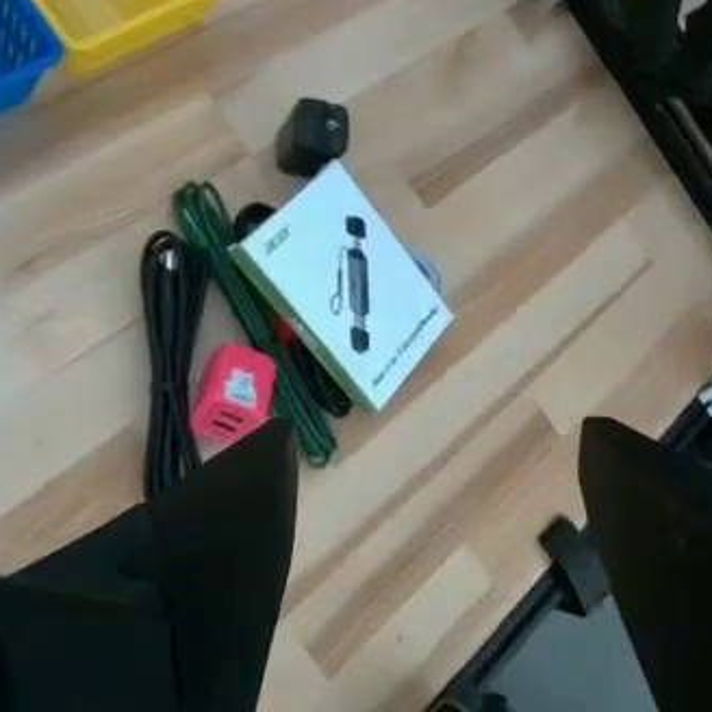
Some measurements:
**For the white card at pixel (346, 283), what's the left/right correction for the gripper? Use a full sentence.**
Measured left/right from the fingertips, the white card at pixel (346, 283) sits 3.1 centimetres left.

**After a 10 centimetres push forward along its pointing axis, is the end effector still shy of the white card at pixel (346, 283)?**
yep

